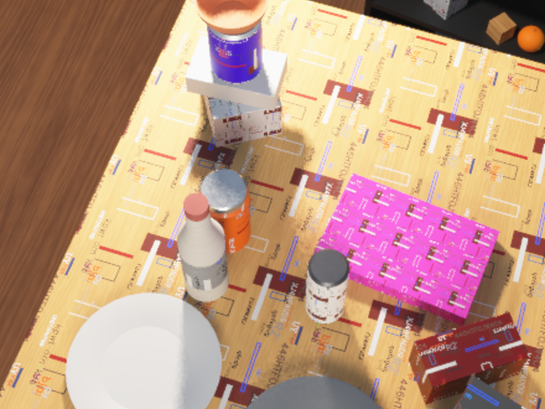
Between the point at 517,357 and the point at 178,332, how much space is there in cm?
44.5

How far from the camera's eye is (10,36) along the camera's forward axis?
275.2cm

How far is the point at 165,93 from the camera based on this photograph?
62.55 inches

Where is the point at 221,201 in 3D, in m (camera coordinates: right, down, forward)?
(-0.066, -0.004, 1.351)

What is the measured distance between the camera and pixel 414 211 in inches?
57.62

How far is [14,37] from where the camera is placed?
9.023ft

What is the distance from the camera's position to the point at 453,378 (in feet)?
4.275

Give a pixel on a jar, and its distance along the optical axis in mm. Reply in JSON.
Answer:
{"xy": [229, 206], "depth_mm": 1347}

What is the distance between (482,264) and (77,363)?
1.827 ft

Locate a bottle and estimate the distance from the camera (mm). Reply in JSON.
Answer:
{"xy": [202, 250], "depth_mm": 1300}

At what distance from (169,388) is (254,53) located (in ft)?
1.498

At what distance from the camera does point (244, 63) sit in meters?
1.414

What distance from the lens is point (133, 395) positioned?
53.90 inches

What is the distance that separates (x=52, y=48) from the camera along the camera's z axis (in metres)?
2.734

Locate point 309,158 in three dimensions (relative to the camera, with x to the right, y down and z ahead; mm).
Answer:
(54, -69, 1536)

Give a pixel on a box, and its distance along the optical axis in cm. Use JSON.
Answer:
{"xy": [467, 357], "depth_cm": 131.6}
